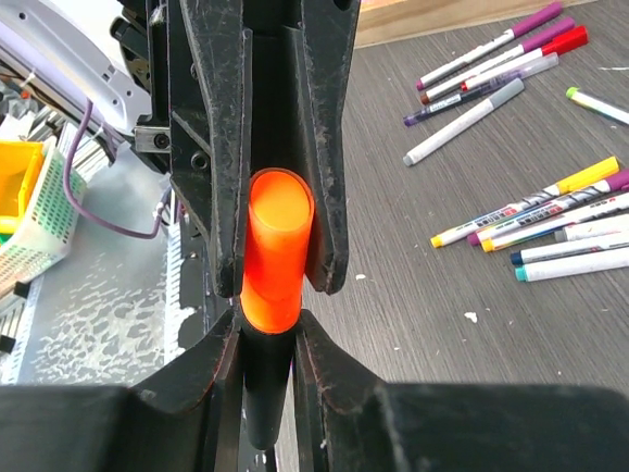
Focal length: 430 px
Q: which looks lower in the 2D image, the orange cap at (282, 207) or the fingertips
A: the fingertips
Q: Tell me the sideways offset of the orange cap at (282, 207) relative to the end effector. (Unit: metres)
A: right 0.004
